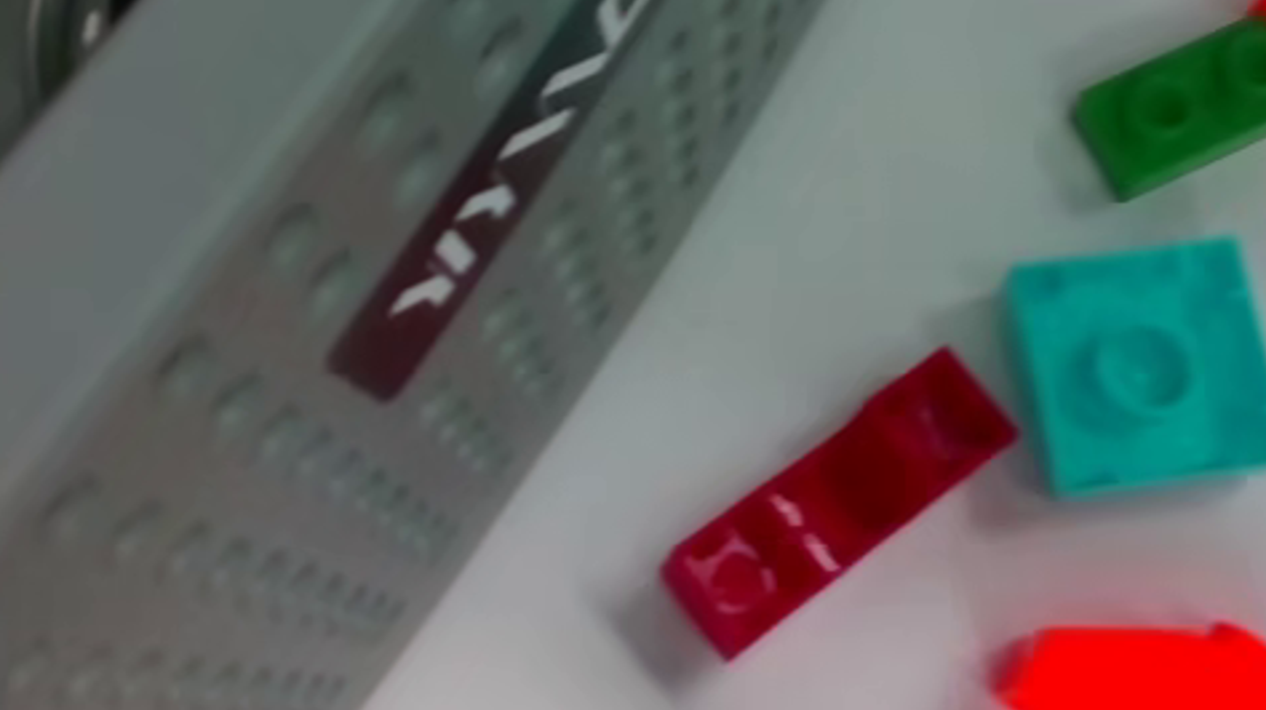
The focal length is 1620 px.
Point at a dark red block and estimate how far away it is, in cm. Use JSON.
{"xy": [933, 425], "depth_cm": 21.7}
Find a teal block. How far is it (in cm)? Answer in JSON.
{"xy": [1139, 348], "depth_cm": 21.9}
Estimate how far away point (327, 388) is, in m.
0.12
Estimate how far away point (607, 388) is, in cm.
22.7
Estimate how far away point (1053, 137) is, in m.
0.24
